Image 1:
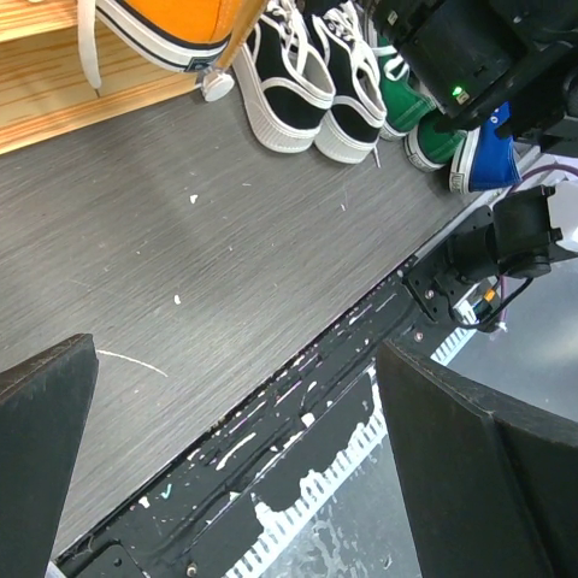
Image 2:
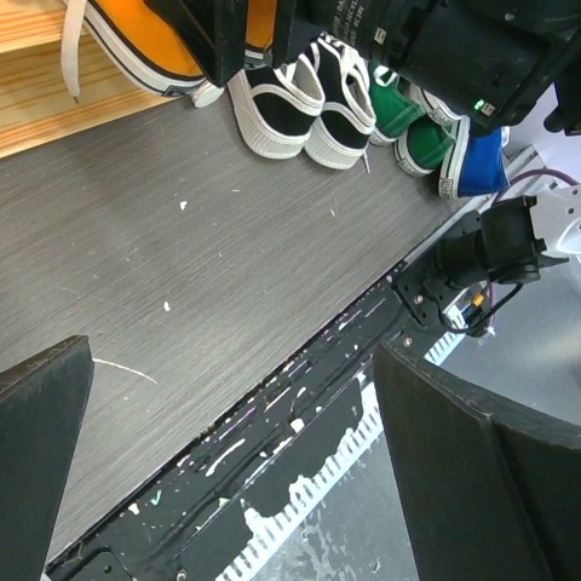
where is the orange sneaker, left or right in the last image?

left

